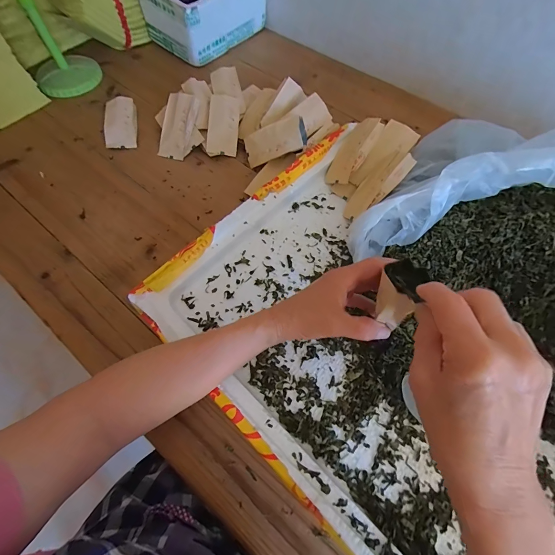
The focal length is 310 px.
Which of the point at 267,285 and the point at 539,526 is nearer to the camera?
the point at 539,526

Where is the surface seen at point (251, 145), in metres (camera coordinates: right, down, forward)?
(-0.043, -0.224, 0.523)

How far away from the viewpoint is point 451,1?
1.624ft

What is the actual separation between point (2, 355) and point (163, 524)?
1.176 m

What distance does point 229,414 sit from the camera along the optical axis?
323 millimetres

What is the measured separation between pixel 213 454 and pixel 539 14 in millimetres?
744

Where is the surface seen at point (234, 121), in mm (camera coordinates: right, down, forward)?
(-77, -280, 551)

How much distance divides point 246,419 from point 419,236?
11.06 inches

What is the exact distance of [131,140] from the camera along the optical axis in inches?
22.48

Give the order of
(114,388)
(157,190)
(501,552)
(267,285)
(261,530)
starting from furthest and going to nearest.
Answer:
1. (157,190)
2. (267,285)
3. (261,530)
4. (114,388)
5. (501,552)

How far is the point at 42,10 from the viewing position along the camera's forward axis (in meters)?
0.674

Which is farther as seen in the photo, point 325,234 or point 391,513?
point 325,234

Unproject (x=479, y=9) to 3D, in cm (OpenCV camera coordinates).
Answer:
(31.6, -41.8, 48.1)

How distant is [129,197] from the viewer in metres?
0.515

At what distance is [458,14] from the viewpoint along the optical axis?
0.501 metres

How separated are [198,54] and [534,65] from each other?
61.6 cm

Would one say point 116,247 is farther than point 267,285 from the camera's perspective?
Yes

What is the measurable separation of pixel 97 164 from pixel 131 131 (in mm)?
95

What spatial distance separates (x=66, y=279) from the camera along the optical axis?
0.434 meters

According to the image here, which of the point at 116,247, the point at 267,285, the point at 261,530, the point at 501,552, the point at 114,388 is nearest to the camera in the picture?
the point at 501,552

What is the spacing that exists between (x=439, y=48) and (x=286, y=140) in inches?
13.68

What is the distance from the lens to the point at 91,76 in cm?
65.6

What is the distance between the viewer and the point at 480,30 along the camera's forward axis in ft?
1.628
